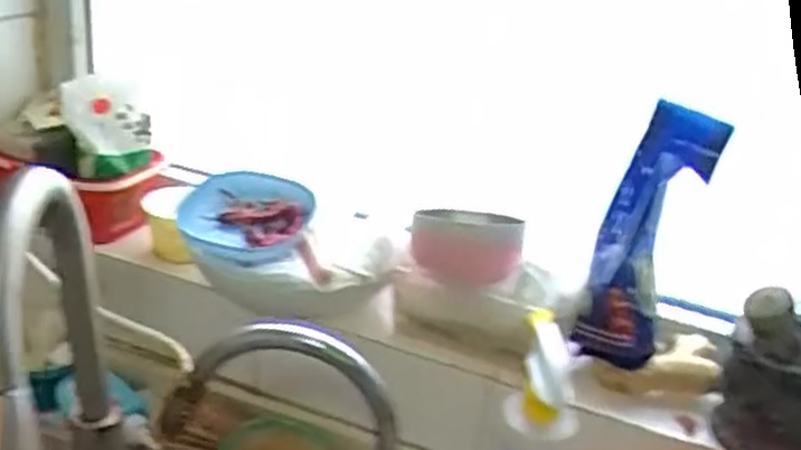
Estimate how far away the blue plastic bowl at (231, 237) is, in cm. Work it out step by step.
Endpoints: (176, 212), (314, 212)
True size ≈ 14.5 cm
Size in the image = 314 - 176 = 138 px
Focal length ≈ 830 px
Depth = focal length × true size / size in the image = 830 × 14.5 / 138 = 87.2 cm
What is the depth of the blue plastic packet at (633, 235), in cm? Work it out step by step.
Endpoints: (694, 109), (603, 360)
True size ≈ 25.4 cm
Size in the image = √((694 - 603)² + (360 - 109)²) = 267 px
Depth = focal length × true size / size in the image = 830 × 25.4 / 267 = 79.0 cm
